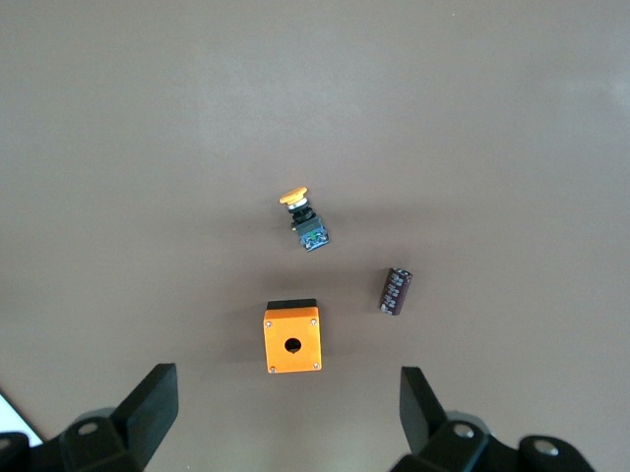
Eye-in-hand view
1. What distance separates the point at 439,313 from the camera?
56.4 cm
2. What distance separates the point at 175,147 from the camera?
49.5 cm
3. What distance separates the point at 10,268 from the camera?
52.1 cm
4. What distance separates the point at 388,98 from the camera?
49.3 cm
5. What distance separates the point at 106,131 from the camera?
48.7 cm
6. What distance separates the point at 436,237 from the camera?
53.7 cm
